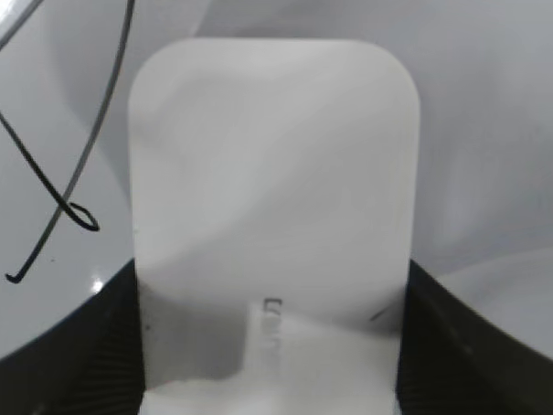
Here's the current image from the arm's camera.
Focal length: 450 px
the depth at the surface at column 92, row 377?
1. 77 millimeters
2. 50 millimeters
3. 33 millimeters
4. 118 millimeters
1
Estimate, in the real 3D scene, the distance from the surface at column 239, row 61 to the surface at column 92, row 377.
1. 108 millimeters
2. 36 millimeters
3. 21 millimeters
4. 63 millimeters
4
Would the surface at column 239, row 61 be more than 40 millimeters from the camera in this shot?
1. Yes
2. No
1
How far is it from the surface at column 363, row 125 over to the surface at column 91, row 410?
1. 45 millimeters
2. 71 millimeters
2
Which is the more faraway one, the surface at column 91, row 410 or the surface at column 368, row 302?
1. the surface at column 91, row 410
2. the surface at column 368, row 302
2
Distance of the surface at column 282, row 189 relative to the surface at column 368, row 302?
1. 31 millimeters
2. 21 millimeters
1
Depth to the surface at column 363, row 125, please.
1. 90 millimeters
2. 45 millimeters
1
